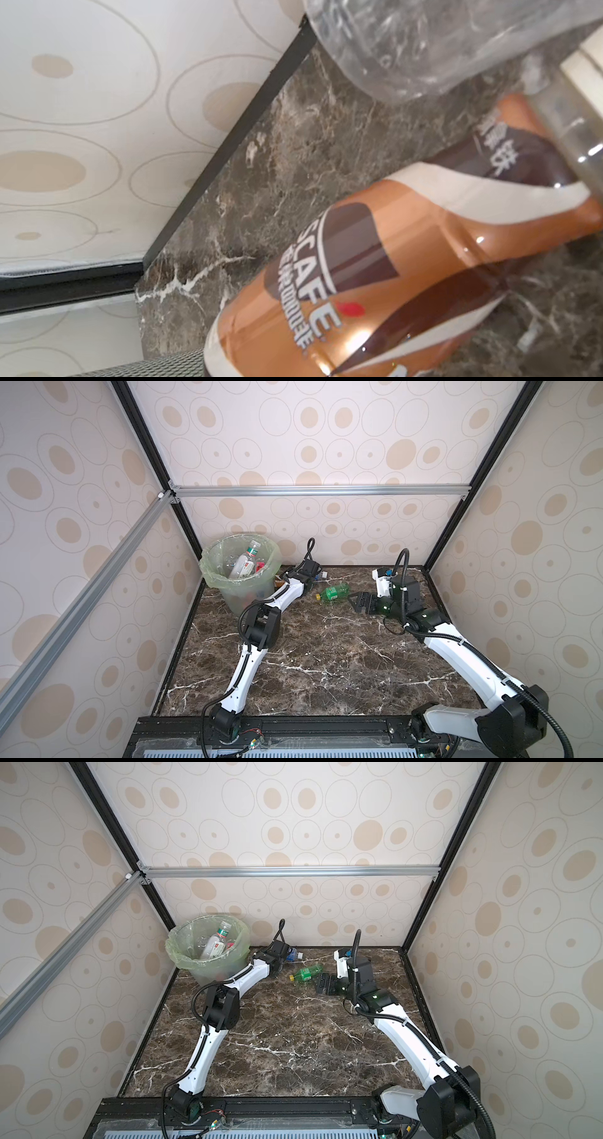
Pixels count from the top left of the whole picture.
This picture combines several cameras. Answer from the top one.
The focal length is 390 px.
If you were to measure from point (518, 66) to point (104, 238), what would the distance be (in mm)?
433

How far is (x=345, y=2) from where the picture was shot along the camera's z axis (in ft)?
0.311

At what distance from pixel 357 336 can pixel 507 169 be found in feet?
0.180

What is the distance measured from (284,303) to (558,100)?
88 millimetres

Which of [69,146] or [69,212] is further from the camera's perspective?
[69,212]

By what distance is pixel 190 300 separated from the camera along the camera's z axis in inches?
13.50

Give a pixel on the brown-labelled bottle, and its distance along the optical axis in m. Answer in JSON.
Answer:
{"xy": [388, 282], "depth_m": 0.097}

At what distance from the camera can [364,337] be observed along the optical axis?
0.332 ft

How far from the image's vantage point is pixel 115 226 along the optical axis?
43.2 cm

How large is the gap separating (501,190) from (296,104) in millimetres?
146

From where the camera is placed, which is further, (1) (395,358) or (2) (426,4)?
(1) (395,358)

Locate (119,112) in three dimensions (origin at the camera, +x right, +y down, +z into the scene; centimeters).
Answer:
(-11.7, -4.7, 28.7)

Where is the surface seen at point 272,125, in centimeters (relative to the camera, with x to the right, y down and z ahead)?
(-1.4, -3.4, 23.5)

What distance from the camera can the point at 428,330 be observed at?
96mm

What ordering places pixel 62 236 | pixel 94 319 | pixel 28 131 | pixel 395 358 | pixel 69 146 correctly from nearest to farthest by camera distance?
pixel 395 358
pixel 28 131
pixel 69 146
pixel 62 236
pixel 94 319

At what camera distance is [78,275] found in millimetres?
494

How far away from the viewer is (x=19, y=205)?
358mm

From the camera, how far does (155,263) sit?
1.364 feet
